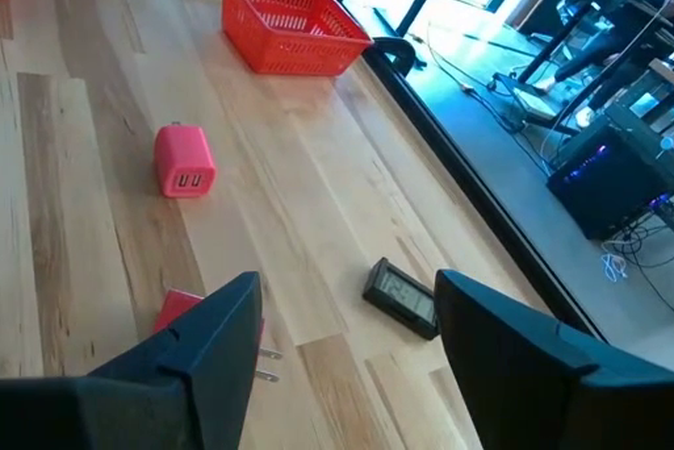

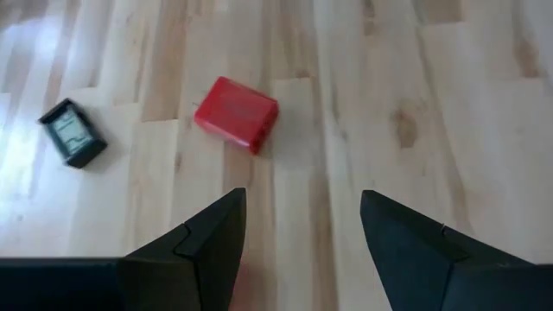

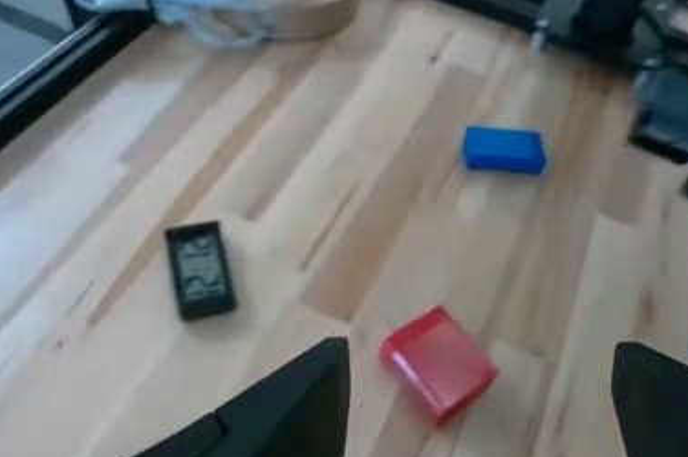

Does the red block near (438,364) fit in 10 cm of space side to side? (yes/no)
Yes.
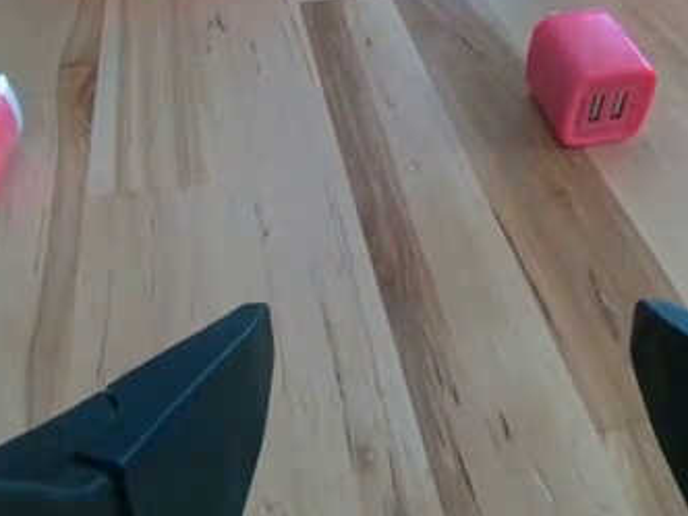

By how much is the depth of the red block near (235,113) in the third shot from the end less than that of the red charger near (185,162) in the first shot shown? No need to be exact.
6 cm.
